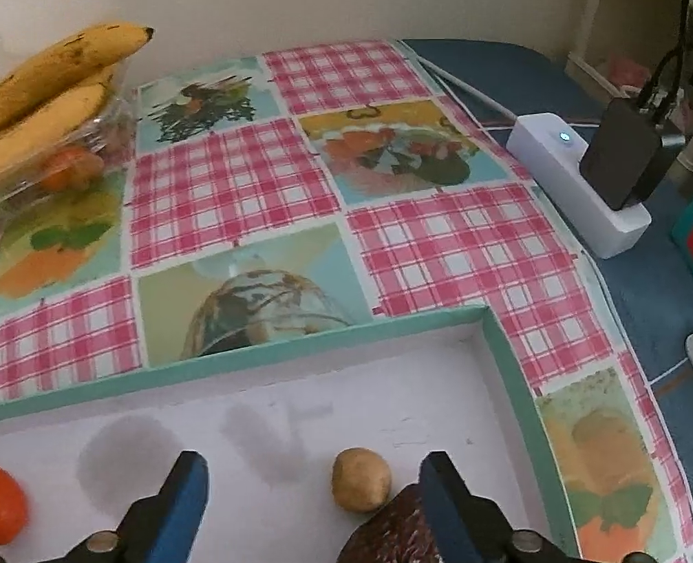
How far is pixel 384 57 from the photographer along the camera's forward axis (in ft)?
1.183

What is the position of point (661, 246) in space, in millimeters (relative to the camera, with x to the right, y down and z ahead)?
(238, -38, 255)

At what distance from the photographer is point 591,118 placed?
0.347 metres

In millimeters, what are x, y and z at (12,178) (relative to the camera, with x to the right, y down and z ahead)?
(-219, -81, 214)

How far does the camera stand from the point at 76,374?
18.4cm

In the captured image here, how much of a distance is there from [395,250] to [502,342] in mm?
78

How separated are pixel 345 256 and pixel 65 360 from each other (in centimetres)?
16.1

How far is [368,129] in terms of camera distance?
29.5 centimetres

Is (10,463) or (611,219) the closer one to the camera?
(10,463)

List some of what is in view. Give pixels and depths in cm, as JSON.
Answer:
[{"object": "dark avocado-like fruit", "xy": [387, 560], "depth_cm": 12.0}, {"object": "power strip", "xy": [573, 188], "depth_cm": 24.5}, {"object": "small tan fruit", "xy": [360, 479], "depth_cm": 14.5}]

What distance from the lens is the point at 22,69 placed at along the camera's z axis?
21.1cm

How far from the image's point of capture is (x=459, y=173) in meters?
0.259

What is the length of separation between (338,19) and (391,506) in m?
0.418

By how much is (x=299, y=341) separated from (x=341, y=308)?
43mm

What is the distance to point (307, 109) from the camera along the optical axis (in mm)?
313

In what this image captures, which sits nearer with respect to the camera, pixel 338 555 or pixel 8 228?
pixel 338 555

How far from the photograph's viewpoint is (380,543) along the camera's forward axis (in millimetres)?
126

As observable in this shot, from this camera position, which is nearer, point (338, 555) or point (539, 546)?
point (539, 546)
